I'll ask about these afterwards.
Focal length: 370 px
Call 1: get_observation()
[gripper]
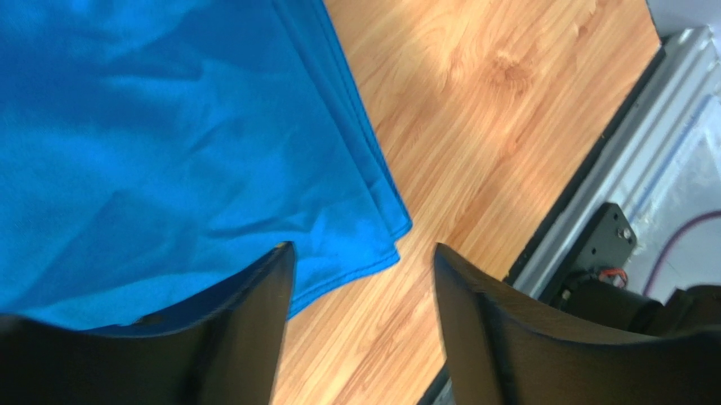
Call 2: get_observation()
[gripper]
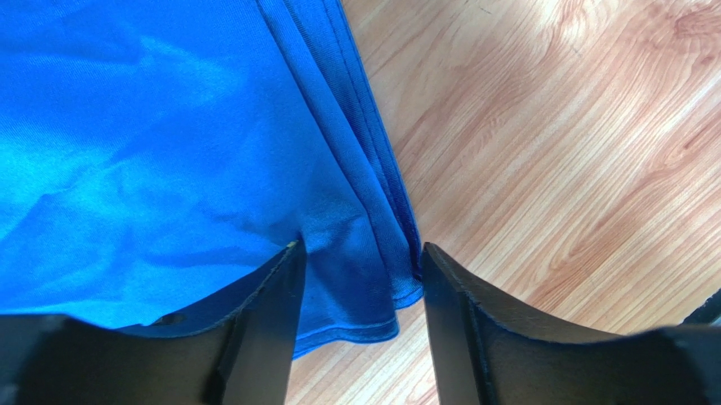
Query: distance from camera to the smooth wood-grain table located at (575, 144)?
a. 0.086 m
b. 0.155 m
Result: b.
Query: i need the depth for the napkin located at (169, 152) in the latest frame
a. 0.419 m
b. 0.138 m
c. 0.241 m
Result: b.
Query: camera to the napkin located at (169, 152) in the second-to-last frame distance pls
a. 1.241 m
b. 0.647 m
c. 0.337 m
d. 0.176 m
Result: d.
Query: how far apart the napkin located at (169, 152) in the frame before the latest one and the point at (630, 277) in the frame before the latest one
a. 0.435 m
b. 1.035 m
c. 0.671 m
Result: a.
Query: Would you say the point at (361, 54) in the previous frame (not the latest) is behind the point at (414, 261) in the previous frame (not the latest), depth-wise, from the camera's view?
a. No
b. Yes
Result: a.
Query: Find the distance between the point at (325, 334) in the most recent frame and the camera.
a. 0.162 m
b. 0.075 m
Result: a.
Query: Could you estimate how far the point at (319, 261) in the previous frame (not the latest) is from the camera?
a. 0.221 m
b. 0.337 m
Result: a.
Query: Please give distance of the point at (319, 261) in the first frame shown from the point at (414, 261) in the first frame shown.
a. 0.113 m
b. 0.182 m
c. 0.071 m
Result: c.
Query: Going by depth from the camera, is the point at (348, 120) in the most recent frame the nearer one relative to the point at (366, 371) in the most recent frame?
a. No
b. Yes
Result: b.
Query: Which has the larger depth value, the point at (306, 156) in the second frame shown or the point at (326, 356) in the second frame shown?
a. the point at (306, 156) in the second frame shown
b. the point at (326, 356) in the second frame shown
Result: b.
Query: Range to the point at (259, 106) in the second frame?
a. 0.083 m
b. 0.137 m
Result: b.
